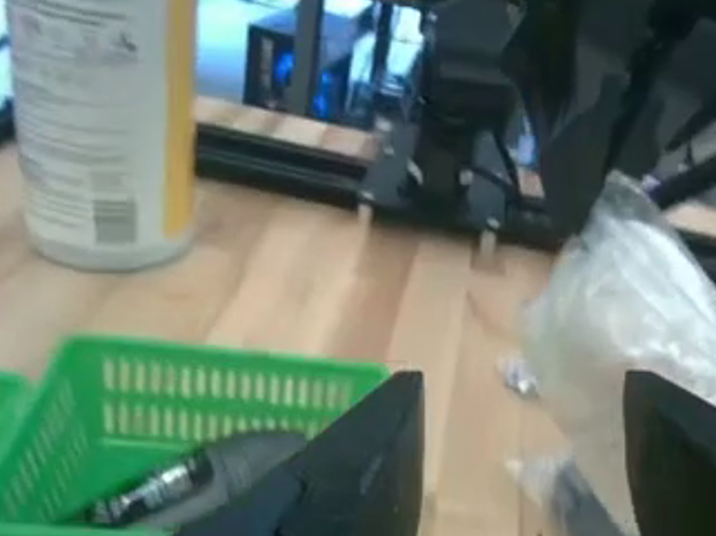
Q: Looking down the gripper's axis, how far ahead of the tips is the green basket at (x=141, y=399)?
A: 211mm in the pointing direction.
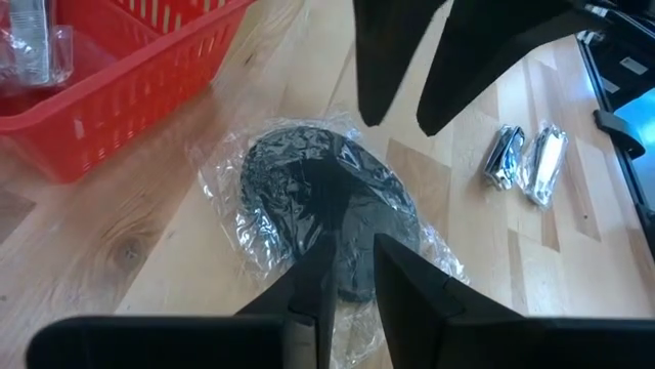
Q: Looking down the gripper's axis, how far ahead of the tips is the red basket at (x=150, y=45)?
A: 16mm in the pointing direction.
